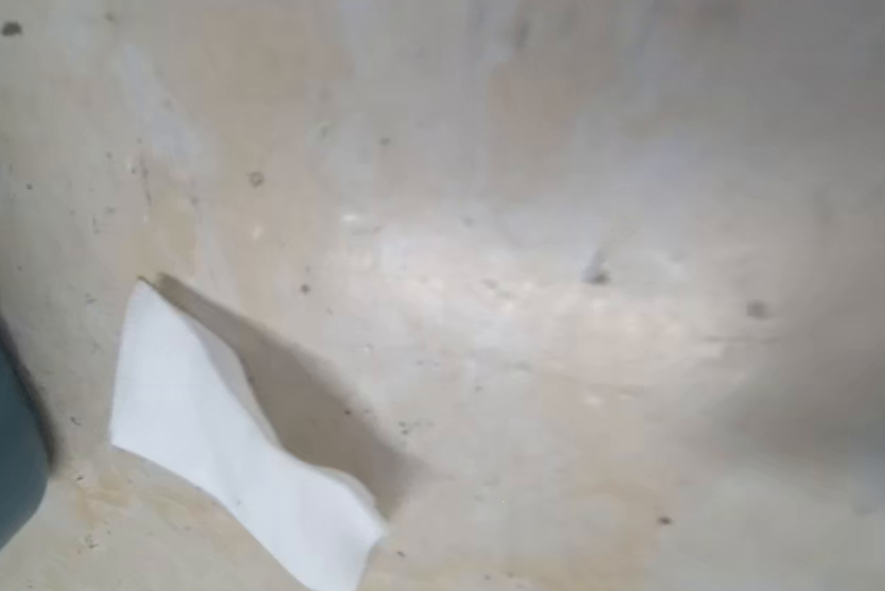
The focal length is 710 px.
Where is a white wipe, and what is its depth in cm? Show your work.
Position in the image: (186, 411)
Edges: (119, 356), (373, 544)
Apparent span = √((373 - 119)² + (544 - 356)²) = 316 px
True span ≈ 7.3 cm
Depth = focal length · true span / apparent span = 710 · 7.3 / 316 = 16.4 cm
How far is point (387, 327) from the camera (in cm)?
12.7
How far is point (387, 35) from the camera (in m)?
0.099
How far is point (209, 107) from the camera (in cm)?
12.1
